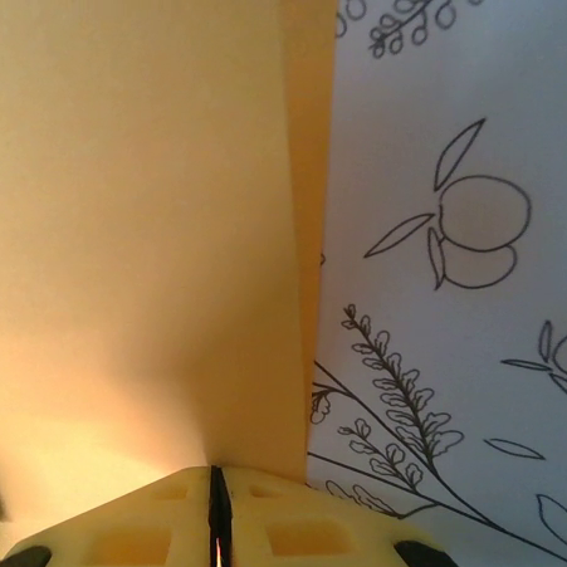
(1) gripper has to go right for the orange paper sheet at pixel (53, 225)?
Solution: no
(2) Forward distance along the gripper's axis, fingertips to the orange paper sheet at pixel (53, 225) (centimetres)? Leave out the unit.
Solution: 1.3
